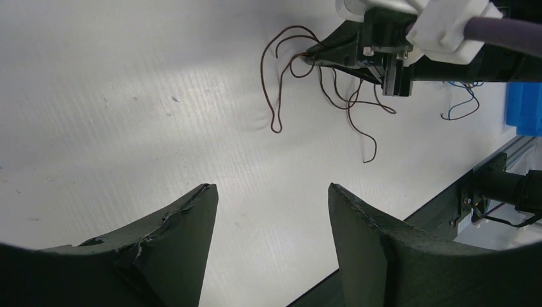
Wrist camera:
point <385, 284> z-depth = 0.071 metres.
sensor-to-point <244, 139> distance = 0.272 metres.
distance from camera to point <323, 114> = 0.318 metres.
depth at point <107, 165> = 0.215 metres.
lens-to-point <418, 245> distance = 0.065 metres.
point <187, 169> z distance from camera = 0.249 metres.
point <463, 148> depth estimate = 0.512 metres.
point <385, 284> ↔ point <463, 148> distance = 0.552 metres.
